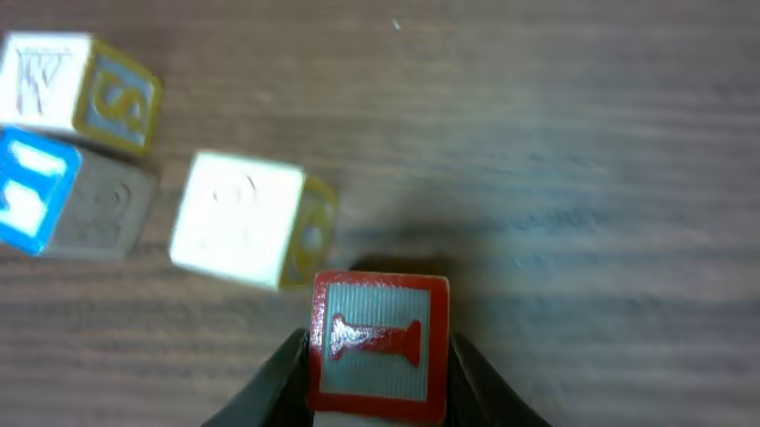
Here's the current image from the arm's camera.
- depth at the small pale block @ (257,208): 3.7 in.
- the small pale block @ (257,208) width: 1.6 in.
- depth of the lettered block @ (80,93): 4.4 in.
